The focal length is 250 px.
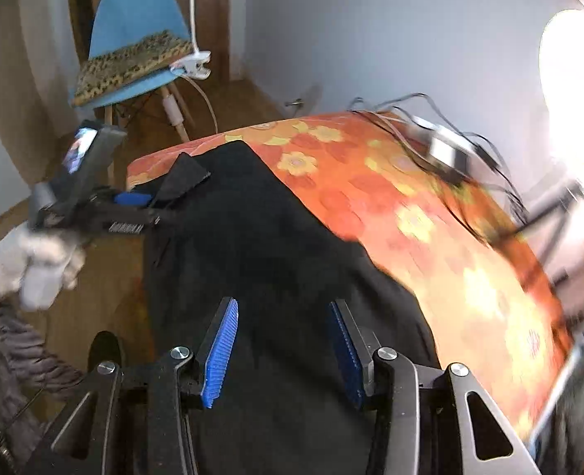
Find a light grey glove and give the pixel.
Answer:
[36,261]

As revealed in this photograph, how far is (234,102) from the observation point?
1.266m

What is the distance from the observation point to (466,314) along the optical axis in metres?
0.274

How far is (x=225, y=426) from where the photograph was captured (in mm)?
181

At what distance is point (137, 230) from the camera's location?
0.771ft

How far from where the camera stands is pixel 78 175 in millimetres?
162

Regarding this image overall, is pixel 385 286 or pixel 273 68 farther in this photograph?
pixel 273 68

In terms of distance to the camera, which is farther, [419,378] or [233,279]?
[233,279]

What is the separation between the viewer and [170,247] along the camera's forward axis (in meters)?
0.290

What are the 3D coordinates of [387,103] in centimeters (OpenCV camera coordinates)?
(26.9, -37.1, 60.5)

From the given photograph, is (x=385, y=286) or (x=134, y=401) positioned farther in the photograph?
(x=385, y=286)

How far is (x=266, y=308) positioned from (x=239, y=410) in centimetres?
11.0

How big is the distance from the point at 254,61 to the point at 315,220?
4.713 ft

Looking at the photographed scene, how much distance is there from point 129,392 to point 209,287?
8.33 inches

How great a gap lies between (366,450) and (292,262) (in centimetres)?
21.9

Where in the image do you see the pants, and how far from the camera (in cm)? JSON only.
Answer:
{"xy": [262, 248], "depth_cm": 30.1}

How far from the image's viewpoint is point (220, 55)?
1319 mm

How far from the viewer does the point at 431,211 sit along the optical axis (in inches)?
14.83

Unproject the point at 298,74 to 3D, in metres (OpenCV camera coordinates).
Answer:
(0.037, -0.702, 0.942)

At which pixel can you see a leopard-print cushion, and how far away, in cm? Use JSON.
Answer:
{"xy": [135, 62], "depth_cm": 49.7}
